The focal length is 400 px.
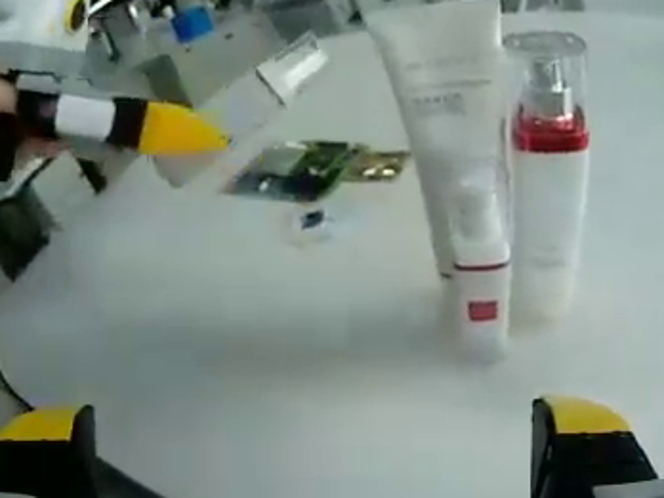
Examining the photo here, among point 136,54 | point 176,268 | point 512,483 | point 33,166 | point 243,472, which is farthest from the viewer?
point 136,54

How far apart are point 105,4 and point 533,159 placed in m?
5.926

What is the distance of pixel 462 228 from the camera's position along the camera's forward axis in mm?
170

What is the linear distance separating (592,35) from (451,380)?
0.826 m

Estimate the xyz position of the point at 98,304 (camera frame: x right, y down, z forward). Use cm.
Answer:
(-25.1, 6.2, 38.2)

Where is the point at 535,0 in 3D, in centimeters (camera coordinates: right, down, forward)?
(96.6, -113.3, 144.4)

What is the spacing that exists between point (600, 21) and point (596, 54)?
32.1 cm

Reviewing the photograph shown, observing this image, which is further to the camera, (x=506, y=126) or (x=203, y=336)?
(x=203, y=336)

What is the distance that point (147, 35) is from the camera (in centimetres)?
287.9

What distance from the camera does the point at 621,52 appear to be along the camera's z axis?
0.534m

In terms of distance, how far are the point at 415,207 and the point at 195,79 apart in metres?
2.955

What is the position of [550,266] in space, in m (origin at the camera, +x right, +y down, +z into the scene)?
(0.122, 0.011, 0.203)

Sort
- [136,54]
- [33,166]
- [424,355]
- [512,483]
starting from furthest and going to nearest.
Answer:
[136,54] → [33,166] → [424,355] → [512,483]

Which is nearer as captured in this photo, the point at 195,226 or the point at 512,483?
the point at 512,483

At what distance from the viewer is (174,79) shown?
9.908 feet

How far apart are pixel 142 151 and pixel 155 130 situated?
0.014 m

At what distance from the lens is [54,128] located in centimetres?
17.6

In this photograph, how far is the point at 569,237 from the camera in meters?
0.189

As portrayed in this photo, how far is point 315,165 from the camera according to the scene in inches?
18.61

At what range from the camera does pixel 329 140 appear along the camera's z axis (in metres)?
0.523

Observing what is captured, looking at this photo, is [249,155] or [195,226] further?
[249,155]

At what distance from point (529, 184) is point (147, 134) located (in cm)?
19.7

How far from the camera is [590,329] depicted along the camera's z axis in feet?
0.705
